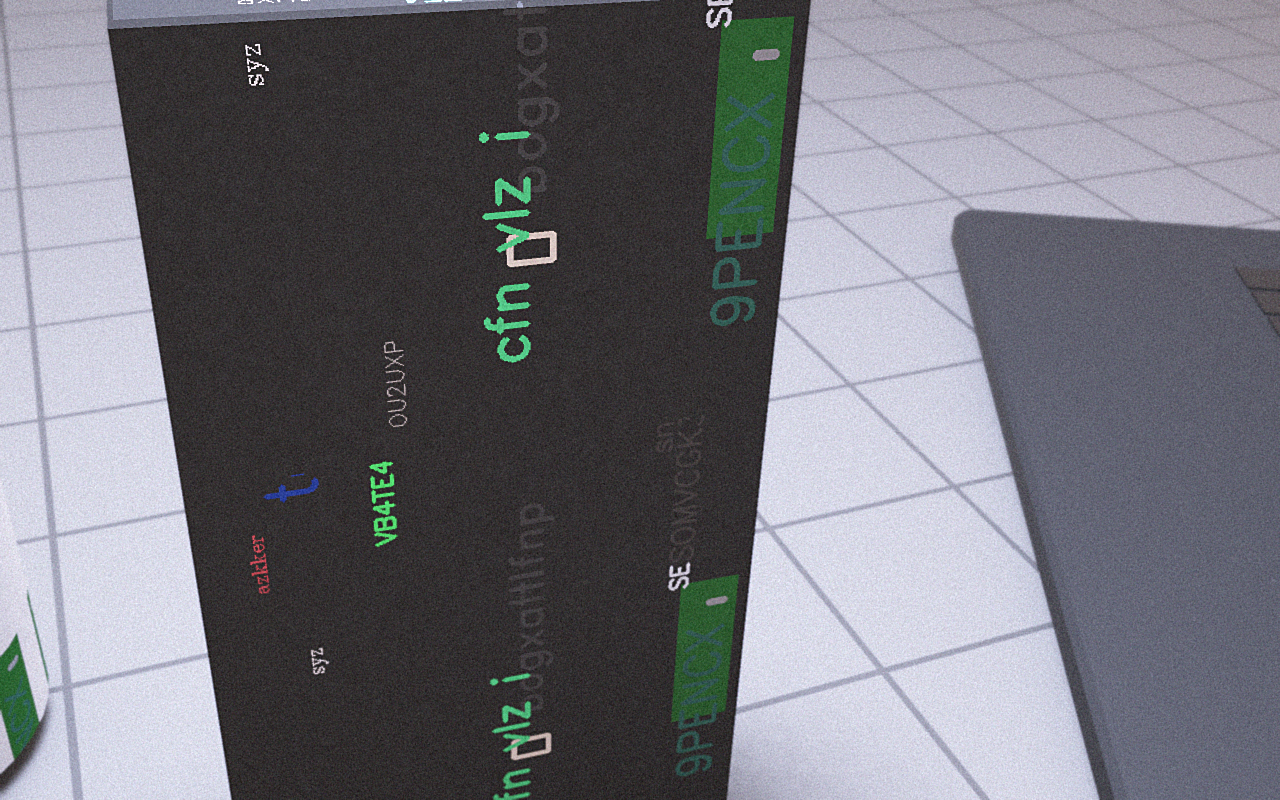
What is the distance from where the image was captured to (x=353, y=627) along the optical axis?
221 mm

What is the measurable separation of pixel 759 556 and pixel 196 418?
19.9cm

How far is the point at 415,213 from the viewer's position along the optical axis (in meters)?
0.188

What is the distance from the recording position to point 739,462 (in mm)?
229

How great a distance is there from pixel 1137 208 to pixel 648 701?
0.404m

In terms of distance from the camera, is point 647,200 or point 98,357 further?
point 98,357

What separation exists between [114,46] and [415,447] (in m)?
0.071

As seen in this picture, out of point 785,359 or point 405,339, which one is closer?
point 405,339

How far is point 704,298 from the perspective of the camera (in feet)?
0.689

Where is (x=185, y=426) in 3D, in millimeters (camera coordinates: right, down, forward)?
(-63, 4, 193)

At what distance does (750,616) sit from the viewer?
1.130 ft

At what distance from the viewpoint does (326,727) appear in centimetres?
23.0

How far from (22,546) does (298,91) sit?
0.748 feet

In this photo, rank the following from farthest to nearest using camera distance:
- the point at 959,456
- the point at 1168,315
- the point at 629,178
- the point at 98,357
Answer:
the point at 1168,315 > the point at 98,357 > the point at 959,456 > the point at 629,178

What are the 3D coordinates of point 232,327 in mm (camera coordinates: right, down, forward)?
(-55, -10, 188)

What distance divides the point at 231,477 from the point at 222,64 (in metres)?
0.061

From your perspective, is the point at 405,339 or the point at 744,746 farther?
the point at 744,746

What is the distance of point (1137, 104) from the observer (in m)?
0.685

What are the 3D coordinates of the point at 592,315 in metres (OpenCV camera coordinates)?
(-0.007, -0.012, 0.205)

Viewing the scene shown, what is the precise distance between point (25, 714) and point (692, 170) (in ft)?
0.623

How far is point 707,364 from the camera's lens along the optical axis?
0.711ft

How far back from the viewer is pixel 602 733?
252 mm

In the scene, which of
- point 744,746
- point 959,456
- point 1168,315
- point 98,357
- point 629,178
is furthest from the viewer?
point 1168,315
